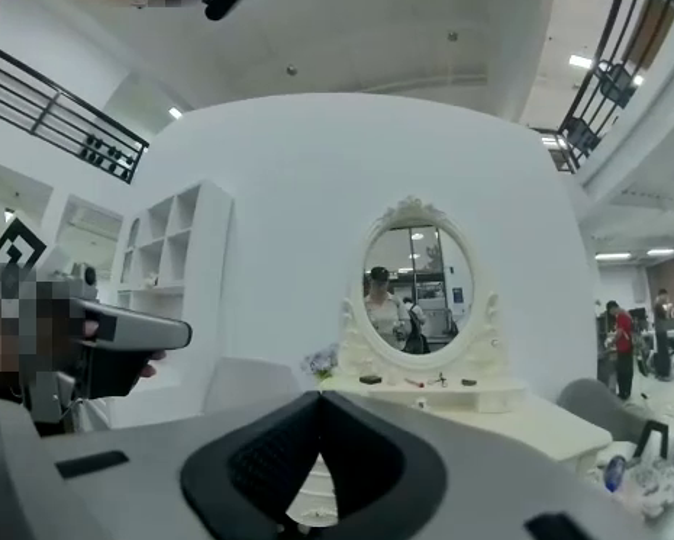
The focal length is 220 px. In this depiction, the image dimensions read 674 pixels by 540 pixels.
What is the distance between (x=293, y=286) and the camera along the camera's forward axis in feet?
3.463

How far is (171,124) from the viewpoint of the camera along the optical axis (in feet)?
7.591

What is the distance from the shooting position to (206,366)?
100.9cm

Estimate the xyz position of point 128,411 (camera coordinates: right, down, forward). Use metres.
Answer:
(-0.842, 0.567, 0.556)

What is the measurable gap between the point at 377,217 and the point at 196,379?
1229 mm

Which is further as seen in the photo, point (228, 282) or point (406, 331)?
point (228, 282)

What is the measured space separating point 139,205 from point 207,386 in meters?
2.335

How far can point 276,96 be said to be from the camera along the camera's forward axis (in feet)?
5.238

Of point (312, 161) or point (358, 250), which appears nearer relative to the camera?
point (358, 250)

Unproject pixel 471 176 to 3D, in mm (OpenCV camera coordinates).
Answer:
(625, -436, 910)

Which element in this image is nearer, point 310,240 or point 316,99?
point 310,240

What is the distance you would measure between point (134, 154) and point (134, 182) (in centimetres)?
76.1

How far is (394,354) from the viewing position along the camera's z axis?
2.633 feet

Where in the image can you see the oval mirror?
(418, 269)

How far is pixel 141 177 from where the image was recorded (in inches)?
85.59

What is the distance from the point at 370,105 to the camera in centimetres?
122.4

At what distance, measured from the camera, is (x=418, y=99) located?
1134 mm

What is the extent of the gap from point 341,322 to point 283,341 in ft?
1.016
